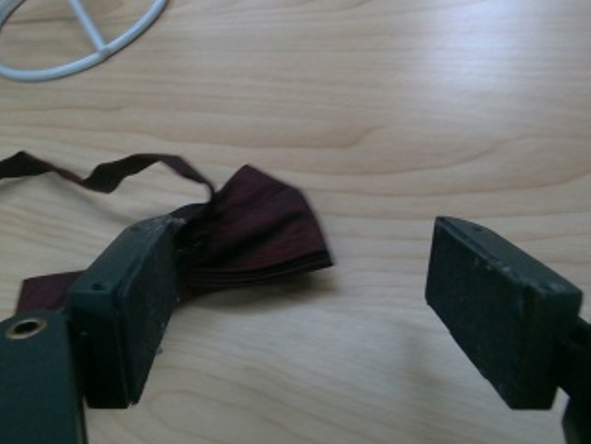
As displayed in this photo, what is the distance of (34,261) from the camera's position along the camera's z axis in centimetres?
16.9

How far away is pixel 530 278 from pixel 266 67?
0.17 meters

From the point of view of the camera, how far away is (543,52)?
18.7cm

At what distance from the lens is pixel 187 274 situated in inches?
5.75

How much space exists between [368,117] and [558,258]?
0.301ft

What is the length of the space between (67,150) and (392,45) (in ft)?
0.57

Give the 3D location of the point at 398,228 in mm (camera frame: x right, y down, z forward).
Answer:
(38, 2, 154)

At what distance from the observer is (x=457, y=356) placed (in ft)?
0.42

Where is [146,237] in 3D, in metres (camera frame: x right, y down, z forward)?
(-0.033, 0.003, 0.086)

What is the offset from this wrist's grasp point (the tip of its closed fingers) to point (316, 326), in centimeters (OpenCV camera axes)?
(0.5, 3.0, 2.7)

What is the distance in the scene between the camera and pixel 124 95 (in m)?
0.22

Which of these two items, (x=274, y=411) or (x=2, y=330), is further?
(x=274, y=411)

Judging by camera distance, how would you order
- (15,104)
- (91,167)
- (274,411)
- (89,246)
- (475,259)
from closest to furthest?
(475,259) < (274,411) < (89,246) < (91,167) < (15,104)

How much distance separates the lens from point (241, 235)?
0.14m

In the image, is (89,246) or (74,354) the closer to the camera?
(74,354)

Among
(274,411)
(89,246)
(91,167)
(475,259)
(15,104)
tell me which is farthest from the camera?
(15,104)

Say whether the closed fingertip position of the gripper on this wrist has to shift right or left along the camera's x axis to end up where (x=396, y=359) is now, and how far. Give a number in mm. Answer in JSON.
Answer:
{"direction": "right", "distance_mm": 30}

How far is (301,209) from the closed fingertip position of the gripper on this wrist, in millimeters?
35

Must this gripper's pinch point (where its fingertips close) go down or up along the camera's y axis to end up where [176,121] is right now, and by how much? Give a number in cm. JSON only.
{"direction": "up", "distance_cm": 5.7}

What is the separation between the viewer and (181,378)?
137mm

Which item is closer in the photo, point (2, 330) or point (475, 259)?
point (2, 330)

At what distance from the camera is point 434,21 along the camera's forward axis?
20.8 cm

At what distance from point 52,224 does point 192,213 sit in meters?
0.08

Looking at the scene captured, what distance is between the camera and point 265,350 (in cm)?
13.8

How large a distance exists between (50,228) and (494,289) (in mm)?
180

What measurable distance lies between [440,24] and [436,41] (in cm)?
1.3

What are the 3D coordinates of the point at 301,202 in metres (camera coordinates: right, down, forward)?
(0.002, -0.007, 0.148)
